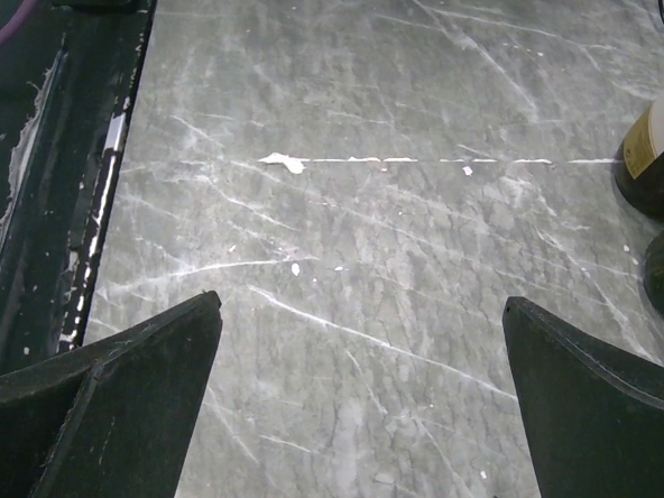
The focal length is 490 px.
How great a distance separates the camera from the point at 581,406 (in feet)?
0.289

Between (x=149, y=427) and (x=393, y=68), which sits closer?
(x=149, y=427)

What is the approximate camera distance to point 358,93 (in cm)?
37.9

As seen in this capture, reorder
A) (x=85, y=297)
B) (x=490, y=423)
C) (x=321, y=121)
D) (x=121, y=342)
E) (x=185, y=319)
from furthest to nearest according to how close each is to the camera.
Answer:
(x=321, y=121) → (x=85, y=297) → (x=490, y=423) → (x=185, y=319) → (x=121, y=342)

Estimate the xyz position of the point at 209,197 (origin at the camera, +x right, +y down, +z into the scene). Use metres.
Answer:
(-0.086, -0.036, 0.356)

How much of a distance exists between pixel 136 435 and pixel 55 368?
22 millimetres

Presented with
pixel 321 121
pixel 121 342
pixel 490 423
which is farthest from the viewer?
pixel 321 121

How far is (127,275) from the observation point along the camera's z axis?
0.340 m

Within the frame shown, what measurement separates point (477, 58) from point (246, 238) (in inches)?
9.16

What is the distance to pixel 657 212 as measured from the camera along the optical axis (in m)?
0.315

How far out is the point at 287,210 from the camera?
0.348m

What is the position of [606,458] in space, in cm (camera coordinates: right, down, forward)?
(4.7, 3.6, 7.9)

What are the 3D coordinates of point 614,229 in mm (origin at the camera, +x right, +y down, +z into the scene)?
(198, -14, 323)

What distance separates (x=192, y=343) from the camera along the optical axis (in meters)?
0.133

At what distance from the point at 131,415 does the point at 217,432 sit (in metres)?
0.212

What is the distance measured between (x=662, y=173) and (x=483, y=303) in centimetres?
13.9

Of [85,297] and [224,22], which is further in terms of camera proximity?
[224,22]

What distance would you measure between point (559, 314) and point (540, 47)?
224mm

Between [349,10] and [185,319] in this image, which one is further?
[349,10]

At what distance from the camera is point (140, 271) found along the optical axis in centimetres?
34.0

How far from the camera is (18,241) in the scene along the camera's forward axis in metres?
0.351

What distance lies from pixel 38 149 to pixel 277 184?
0.591 ft

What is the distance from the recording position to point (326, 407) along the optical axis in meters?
0.298
